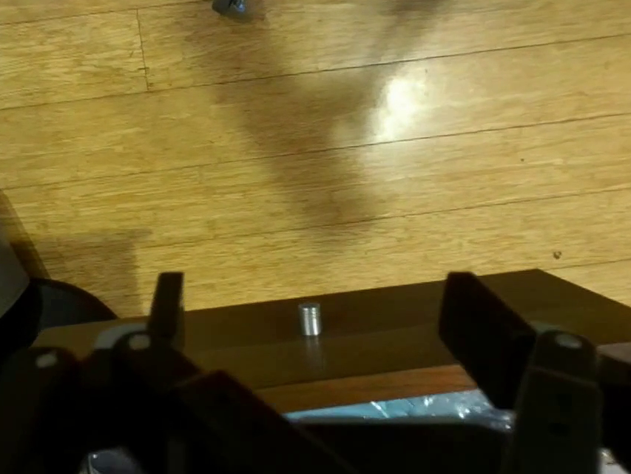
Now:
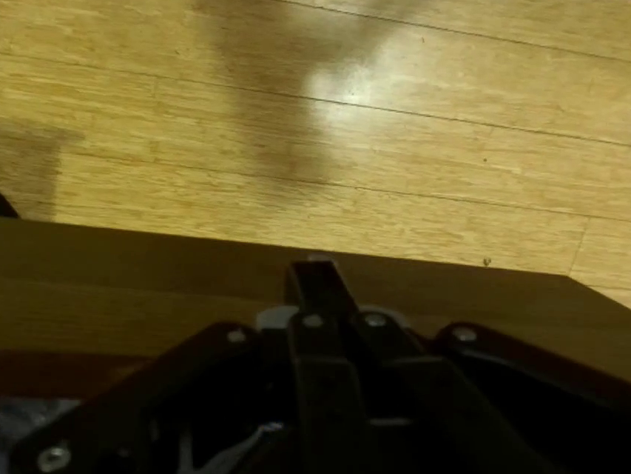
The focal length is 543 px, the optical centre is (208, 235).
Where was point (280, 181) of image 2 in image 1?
[330, 227]
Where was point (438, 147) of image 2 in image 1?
[471, 159]
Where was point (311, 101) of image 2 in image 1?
[339, 150]
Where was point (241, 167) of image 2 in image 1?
[291, 223]
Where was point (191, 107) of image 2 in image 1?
[235, 183]
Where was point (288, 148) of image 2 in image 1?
[329, 196]
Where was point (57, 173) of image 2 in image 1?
[136, 267]
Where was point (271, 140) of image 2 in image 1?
[312, 193]
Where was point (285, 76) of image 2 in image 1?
[310, 136]
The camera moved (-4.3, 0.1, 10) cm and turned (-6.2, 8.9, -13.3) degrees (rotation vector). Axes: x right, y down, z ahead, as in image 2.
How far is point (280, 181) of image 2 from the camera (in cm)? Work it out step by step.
In image 1: (330, 227)
Lens distortion: small
Without the rotation = (330, 227) rotated by (6.2, -8.9, 13.3) degrees = (250, 187)
Parallax in x = 250 − 280 = -30 px
Pixels from centre = 250 − 208 = 42 px
Depth = (focal length × move right − pixels from centre × move ahead) / parallax = (543 × (-4.3) − 42 × 10) / (-30) = (-2334.9 − 420) / (-30) = -2754.9 / (-30) = 91.8 cm
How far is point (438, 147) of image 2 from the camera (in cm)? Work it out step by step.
In image 1: (471, 159)
Lens distortion: small
Without the rotation = (471, 159) rotated by (6.2, -8.9, 13.3) degrees = (393, 156)
Parallax in x = 393 − 438 = -45 px
Pixels from centre = 393 − 208 = 185 px
Depth = (focal length × move right − pixels from centre × move ahead) / parallax = (543 × (-4.3) − 185 × 10) / (-45) = (-2334.9 − 1850) / (-45) = -4184.9 / (-45) = 93.0 cm
